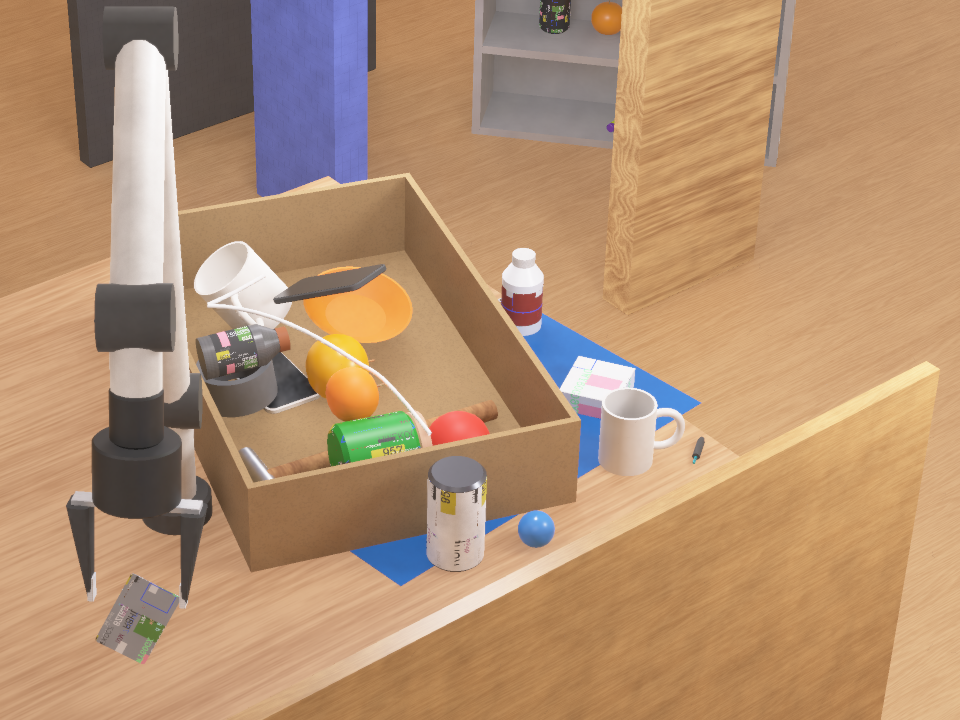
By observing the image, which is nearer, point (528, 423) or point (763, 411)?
point (528, 423)

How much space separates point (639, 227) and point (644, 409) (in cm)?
132.4

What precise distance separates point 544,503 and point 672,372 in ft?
4.435

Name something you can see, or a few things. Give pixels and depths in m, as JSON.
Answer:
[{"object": "bottle", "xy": [240, 349], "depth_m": 2.818}, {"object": "plate", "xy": [363, 310], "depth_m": 3.006}]

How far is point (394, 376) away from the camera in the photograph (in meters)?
2.956

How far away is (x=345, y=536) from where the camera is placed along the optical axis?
2.658 meters

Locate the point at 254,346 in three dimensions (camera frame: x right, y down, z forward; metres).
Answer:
(-0.274, -0.016, 2.823)

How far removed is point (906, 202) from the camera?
179.61 inches

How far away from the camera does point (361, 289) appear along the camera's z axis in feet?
9.933

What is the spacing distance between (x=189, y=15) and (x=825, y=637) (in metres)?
2.371

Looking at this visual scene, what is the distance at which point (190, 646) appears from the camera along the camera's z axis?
253.1 cm

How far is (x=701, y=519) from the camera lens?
7.740 ft

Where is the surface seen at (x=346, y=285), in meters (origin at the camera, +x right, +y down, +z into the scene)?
(-0.165, -0.092, 2.872)

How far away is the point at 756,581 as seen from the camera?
97.83 inches

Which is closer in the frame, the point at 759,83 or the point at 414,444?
the point at 414,444

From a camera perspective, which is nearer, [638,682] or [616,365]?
[638,682]

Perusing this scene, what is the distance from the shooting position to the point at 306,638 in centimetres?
254.7

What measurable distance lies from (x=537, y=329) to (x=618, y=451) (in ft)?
1.050
